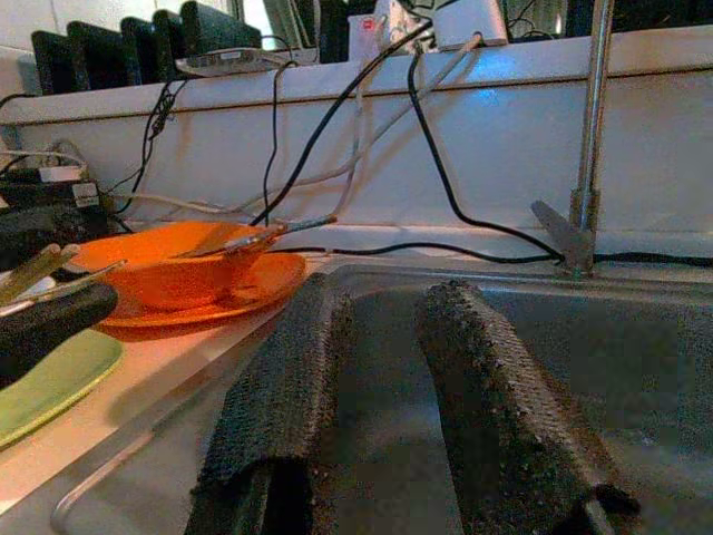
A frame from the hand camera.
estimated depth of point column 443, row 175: 46 centimeters
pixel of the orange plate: column 262, row 280
